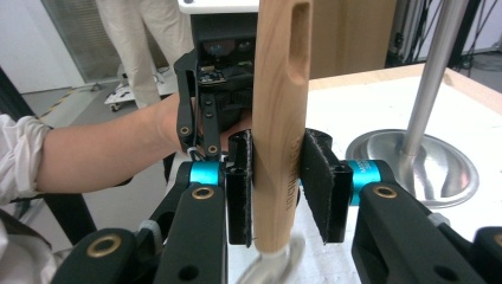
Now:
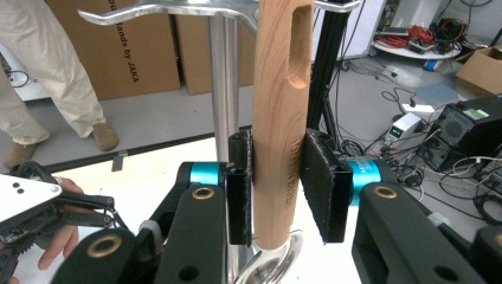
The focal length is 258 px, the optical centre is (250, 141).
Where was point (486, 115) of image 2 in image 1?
out of view
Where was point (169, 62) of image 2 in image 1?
hidden
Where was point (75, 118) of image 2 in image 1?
hidden
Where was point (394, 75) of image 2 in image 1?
out of view
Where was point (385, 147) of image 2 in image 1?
out of view
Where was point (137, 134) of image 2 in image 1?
hidden
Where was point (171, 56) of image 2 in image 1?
hidden
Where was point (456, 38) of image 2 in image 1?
out of view
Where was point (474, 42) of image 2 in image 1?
out of view
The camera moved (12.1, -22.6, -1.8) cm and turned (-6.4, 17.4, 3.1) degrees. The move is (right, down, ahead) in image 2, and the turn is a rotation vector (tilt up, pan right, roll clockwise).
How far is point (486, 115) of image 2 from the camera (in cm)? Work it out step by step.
Same point in image 1: out of view, so can't triangulate
Estimated depth ~ 121.1 cm
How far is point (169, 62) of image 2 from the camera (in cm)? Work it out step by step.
Same point in image 1: hidden, so can't triangulate
Estimated depth ~ 174.6 cm
